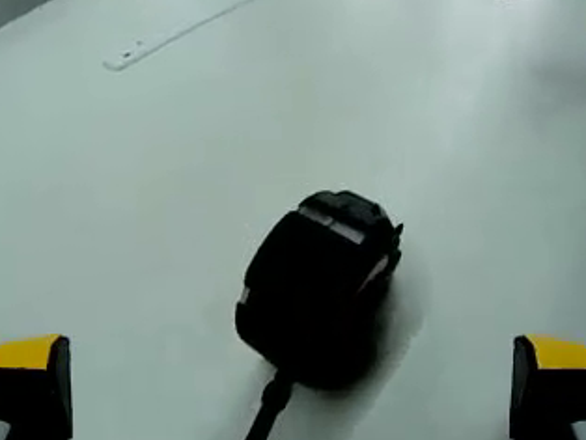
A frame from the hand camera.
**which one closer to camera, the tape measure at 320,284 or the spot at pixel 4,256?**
I'd say the tape measure at 320,284.

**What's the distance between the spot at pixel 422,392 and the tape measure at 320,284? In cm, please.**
It comes to 10.3 cm.

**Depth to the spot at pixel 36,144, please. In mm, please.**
About 361 mm from the camera.

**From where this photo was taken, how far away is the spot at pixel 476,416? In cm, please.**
18.1 cm, roughly.

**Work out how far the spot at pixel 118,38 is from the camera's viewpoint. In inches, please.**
The depth is 20.4 in.

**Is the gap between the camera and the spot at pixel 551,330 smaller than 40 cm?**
yes

